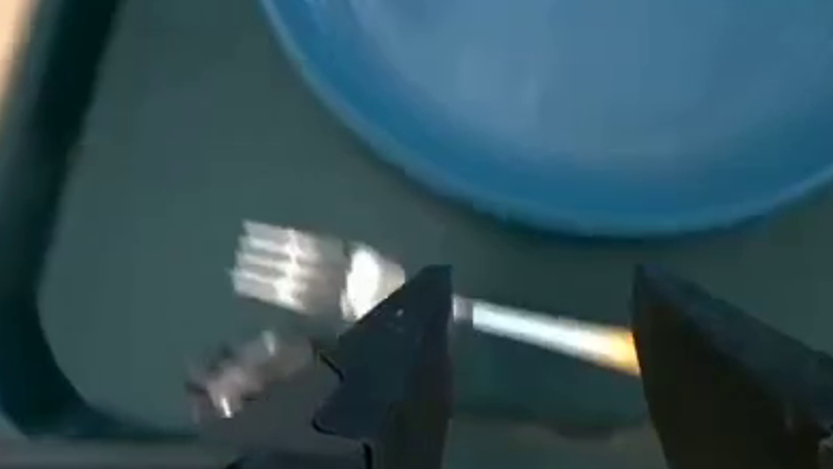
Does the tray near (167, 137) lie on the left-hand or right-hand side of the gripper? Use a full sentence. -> From the hand's current position, the tray near (167, 137) is to the left.
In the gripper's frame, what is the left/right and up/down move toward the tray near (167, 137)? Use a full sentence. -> To line the gripper up with the tray near (167, 137) in its own frame, it should move 5.3 inches to the left and 0.9 inches down.
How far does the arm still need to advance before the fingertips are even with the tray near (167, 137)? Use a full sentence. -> The approach-axis offset between the TCP and the tray near (167, 137) is 6.4 inches.
